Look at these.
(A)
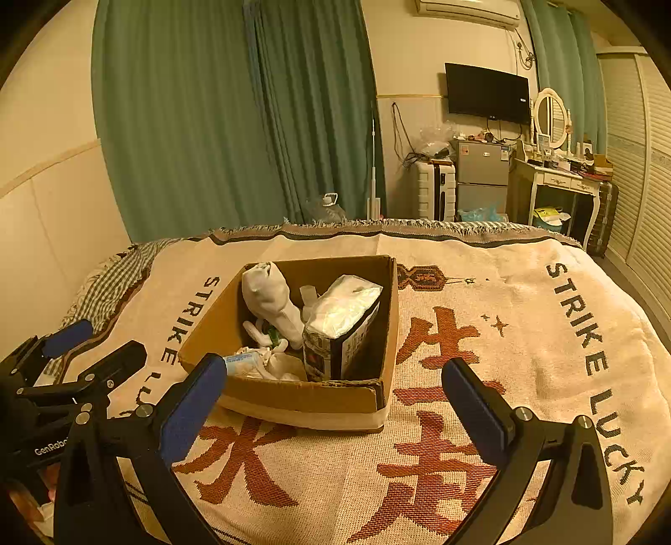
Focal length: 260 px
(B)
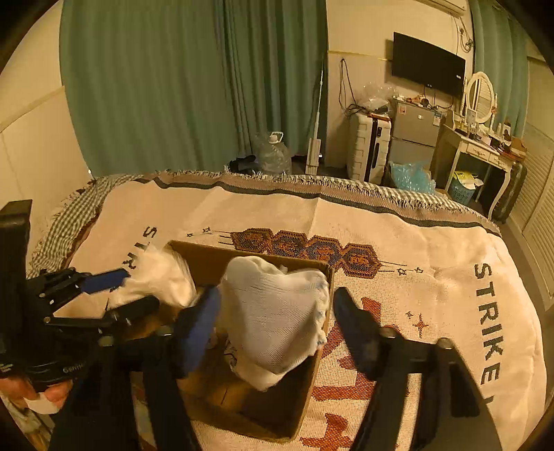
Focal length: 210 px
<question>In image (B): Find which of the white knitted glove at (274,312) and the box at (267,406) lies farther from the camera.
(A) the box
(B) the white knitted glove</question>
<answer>(A)</answer>
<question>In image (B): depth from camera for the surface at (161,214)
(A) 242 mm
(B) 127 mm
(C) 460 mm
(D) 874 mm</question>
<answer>(C)</answer>
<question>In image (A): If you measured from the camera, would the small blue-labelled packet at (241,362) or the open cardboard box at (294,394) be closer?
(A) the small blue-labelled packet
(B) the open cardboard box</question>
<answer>(B)</answer>
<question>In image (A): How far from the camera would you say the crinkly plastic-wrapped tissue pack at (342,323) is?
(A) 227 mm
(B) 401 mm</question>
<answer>(A)</answer>
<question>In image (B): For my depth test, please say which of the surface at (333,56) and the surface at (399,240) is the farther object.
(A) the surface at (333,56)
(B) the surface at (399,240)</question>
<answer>(A)</answer>
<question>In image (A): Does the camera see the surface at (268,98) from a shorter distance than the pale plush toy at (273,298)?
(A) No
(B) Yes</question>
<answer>(A)</answer>
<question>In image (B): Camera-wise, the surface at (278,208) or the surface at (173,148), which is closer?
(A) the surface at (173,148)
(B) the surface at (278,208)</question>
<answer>(B)</answer>
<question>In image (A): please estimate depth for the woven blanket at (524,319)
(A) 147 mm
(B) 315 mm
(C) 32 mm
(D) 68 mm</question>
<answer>(B)</answer>
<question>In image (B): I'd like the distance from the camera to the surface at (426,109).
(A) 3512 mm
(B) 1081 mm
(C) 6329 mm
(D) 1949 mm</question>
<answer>(B)</answer>
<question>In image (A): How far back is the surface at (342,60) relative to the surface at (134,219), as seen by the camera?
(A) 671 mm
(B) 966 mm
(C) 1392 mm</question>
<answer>(A)</answer>
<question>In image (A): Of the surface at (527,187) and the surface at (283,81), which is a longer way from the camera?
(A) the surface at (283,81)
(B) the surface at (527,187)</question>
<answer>(A)</answer>
